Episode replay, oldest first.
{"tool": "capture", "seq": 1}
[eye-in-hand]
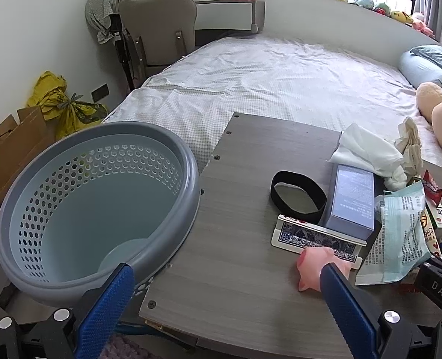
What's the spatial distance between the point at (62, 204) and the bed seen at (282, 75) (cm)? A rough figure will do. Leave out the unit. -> 76
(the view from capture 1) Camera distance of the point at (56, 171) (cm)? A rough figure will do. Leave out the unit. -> 29
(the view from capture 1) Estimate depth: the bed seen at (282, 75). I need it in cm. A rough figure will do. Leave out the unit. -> 75
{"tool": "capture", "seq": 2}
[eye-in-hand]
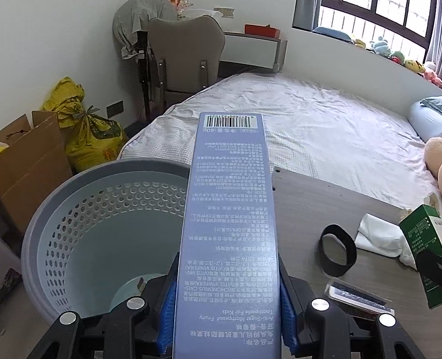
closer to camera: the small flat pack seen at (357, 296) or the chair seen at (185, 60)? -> small flat pack
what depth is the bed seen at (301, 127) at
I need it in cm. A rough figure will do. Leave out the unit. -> 76
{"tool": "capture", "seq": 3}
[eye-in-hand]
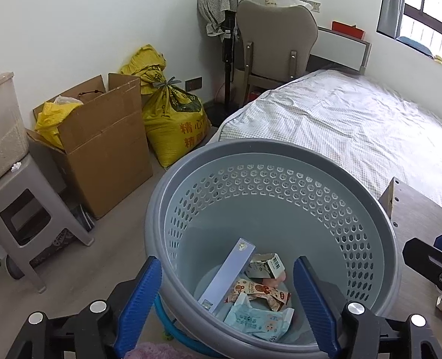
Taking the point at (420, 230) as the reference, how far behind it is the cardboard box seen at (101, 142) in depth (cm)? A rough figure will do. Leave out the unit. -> 59
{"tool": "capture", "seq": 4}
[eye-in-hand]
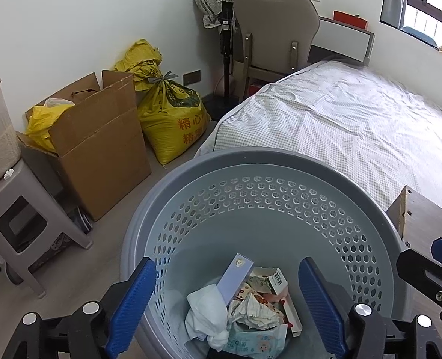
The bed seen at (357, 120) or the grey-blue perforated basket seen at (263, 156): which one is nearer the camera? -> grey-blue perforated basket
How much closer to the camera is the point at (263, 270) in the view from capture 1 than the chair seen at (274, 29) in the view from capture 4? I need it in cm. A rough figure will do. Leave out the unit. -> 81
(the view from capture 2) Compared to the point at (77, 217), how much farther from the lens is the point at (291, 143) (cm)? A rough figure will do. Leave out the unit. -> 37
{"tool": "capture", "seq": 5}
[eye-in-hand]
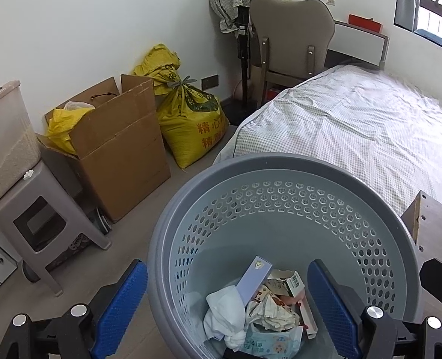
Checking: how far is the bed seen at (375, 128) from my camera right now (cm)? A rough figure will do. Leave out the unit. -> 55
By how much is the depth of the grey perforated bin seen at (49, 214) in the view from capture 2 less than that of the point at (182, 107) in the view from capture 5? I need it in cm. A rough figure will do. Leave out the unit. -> 94
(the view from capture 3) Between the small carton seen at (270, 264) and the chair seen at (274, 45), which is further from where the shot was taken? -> chair
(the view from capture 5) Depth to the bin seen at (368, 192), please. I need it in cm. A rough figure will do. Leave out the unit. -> 23
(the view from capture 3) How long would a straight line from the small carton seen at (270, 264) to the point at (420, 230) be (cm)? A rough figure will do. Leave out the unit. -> 25
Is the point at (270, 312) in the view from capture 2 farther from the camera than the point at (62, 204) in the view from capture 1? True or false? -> false
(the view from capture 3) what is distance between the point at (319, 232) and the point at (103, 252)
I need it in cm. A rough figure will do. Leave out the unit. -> 86
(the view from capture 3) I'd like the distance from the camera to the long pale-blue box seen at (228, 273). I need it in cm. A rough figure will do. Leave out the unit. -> 35
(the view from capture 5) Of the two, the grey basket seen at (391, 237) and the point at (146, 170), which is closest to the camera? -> grey basket seen at (391, 237)
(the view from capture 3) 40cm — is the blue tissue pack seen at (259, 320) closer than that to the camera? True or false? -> true
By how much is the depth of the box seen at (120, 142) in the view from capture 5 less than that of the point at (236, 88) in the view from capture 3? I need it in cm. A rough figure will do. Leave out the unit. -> 66
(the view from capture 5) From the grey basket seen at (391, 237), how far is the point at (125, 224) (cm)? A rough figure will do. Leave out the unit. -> 102
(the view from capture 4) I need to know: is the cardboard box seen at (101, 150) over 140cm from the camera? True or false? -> false
